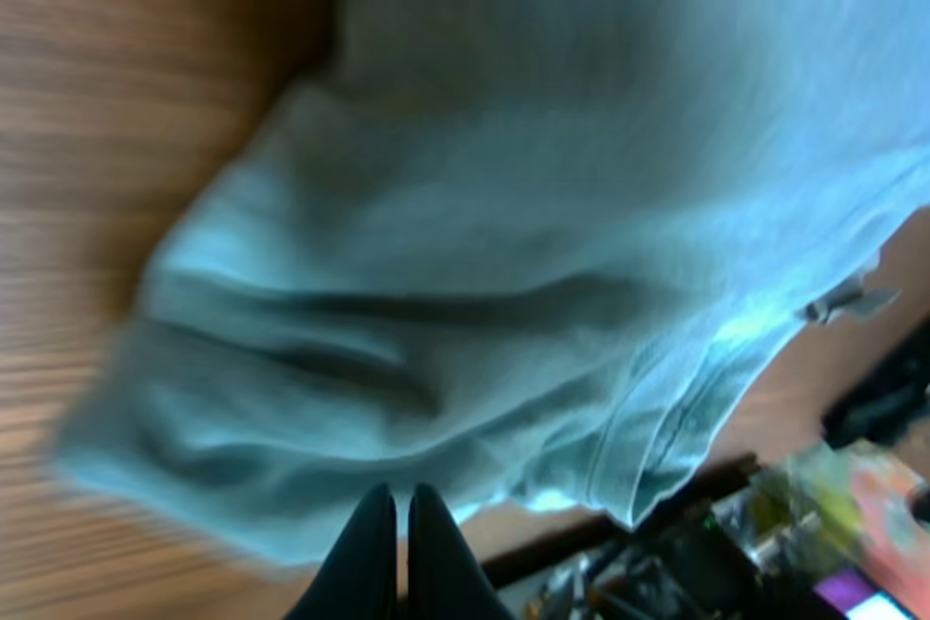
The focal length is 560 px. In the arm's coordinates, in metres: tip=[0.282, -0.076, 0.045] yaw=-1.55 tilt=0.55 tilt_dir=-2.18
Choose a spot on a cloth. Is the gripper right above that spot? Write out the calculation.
Cloth: pixel (515, 240)
Where the gripper would land: (313, 335)
Offset right in the image: about 0.046 m
Offset up in the image: about 0.016 m
Image right, in the arm's axes = (cos(yaw), sin(yaw)) = (cos(-1.55), sin(-1.55)) = (0.021, -1.000)
Image up, in the arm's axes = (-sin(yaw), cos(yaw)) = (1.000, 0.021)
Move = offset right * image right + offset up * image up = 0.046 * (0.021, -1.000) + 0.016 * (1.000, 0.021) = (0.017, -0.046) m
Goal = tip + move = (0.282, -0.076) + (0.017, -0.046) = (0.299, -0.122) m
Distance to move = sqrt(0.017^2 + (-0.046)^2) = 0.049 m
Lined up (within 0.02 m)? 0.049 >= 0.02, so no
